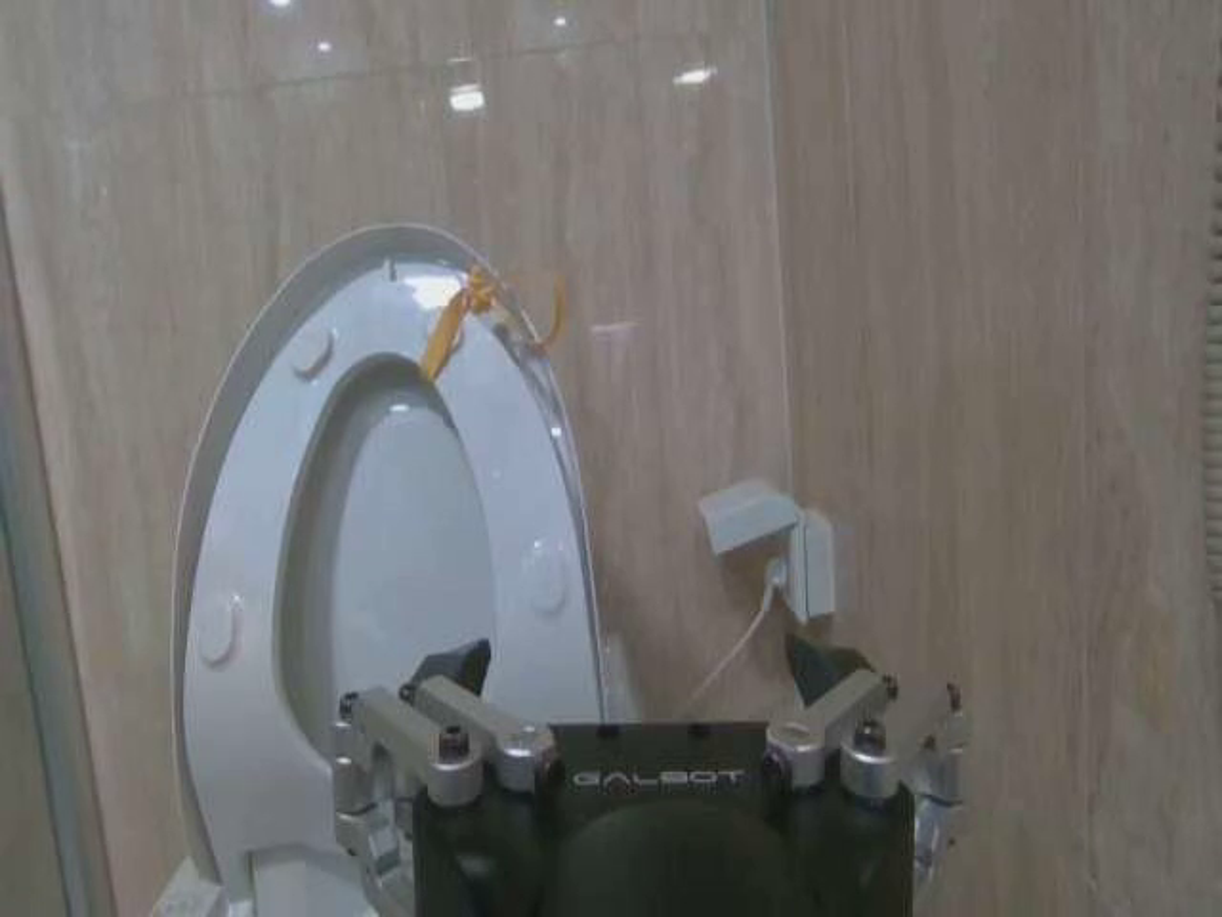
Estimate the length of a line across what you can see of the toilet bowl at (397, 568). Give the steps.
Actual size ≈ 38.4 cm
Endpoints: (175, 581), (589, 557)
Apparent size = √((589 - 175)² + (581 - 557)²) = 415 px
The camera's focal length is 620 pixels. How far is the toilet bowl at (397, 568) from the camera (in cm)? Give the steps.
Depth = focal length · actual size / apparent size = 620 · 38.4 / 415 = 57.4 cm
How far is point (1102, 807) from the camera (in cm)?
39.3
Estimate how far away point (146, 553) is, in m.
0.871
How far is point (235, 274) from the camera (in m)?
0.859
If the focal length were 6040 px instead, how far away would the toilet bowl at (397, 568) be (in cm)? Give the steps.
Depth = focal length · actual size / apparent size = 6040 · 38.4 / 415 = 558.9 cm
